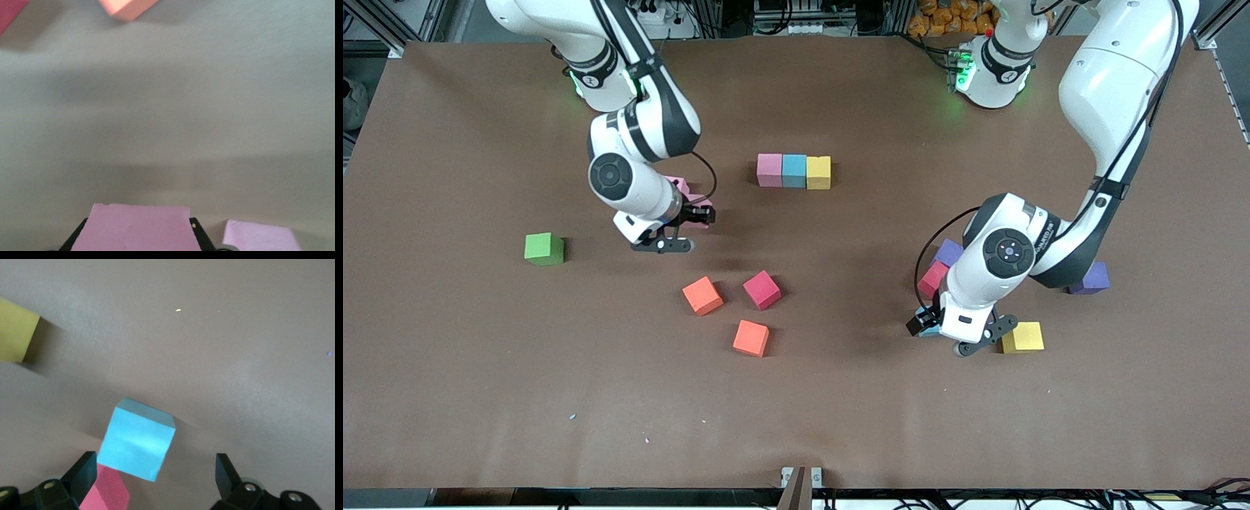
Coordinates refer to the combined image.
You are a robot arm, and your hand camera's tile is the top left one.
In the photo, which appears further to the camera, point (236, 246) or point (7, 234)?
point (7, 234)

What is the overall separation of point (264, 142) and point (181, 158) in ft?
0.253

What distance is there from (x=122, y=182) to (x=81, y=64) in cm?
12.1

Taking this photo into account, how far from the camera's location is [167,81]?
8.90 inches

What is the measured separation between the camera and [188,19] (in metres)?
0.210

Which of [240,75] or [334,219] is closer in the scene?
[240,75]

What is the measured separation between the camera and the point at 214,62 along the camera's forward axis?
0.219m

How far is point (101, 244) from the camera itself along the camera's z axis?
0.123 m

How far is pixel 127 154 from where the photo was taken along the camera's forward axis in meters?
0.251

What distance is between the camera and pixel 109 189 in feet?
0.866

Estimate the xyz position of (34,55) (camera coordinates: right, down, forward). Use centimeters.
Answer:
(-11.8, -6.2, 22.6)

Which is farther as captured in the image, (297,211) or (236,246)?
(297,211)

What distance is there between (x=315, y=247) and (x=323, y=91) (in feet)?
0.539

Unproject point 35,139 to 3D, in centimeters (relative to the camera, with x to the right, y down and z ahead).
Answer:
(-13.0, 1.3, 25.1)

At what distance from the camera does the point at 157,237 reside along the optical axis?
0.131 meters

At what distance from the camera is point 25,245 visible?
11.67 inches
